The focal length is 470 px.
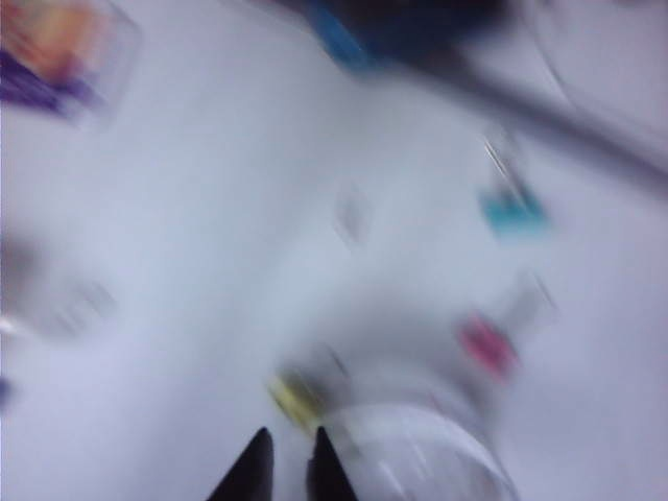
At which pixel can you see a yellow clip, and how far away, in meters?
(297, 397), 0.231 meters

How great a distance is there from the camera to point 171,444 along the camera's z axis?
0.24 metres

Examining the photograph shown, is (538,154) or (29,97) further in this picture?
(29,97)

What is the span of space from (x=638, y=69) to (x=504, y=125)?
0.07 metres

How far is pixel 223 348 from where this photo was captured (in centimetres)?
24.4

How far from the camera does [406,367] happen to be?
235mm

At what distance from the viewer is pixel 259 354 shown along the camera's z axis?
0.24 metres

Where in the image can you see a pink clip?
[486, 344]

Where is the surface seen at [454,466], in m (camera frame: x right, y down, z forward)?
(0.055, 0.104, 0.228)

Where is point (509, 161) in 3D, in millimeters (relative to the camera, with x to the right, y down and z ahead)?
(86, -45, 242)

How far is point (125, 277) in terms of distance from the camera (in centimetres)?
25.3

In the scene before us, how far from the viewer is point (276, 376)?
0.787 ft

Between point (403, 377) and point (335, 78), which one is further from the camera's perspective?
point (335, 78)

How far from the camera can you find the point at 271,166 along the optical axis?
254mm

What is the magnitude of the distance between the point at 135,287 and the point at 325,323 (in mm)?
103

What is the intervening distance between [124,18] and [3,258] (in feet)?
0.49

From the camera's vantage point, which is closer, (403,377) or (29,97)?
(403,377)

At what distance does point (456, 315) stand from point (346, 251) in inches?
2.52

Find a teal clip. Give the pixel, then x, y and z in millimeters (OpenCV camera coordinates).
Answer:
[514,212], at (87, -18, 237)

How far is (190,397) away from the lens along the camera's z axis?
0.796 ft
